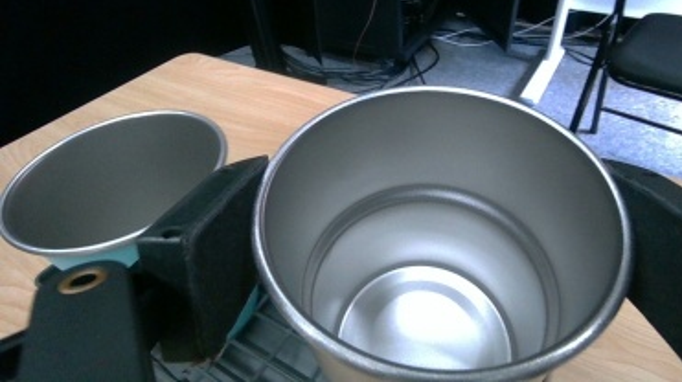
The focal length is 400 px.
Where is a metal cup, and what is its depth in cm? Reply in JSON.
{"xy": [98, 186], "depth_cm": 19.4}
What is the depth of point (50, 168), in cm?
17.5
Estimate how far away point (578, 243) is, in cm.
9.3
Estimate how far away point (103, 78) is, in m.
1.23
